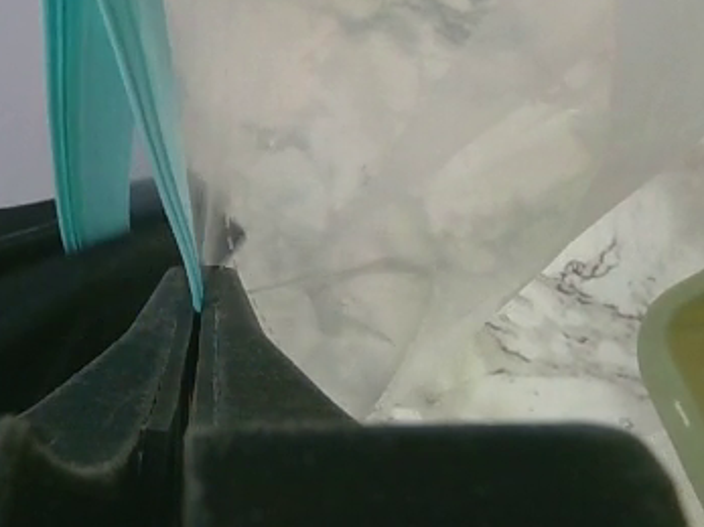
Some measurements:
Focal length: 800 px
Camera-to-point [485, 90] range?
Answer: I'd estimate 15.1 inches.
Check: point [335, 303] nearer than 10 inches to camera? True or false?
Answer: false
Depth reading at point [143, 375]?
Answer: Point [143, 375] sits about 3.6 inches away.
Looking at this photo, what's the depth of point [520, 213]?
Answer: It's 14.5 inches away.
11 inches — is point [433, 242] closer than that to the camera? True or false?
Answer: false
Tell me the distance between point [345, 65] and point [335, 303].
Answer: Close to 5.6 inches.
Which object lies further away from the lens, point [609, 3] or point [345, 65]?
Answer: Point [345, 65] lies farther out.
